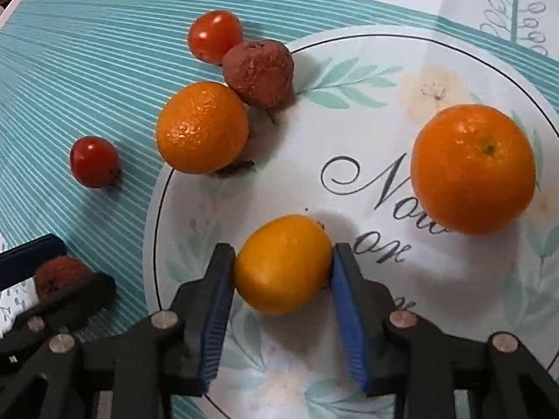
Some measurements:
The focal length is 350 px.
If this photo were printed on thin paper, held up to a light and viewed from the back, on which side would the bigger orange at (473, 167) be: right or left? left
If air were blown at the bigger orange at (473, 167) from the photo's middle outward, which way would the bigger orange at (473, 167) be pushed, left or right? right
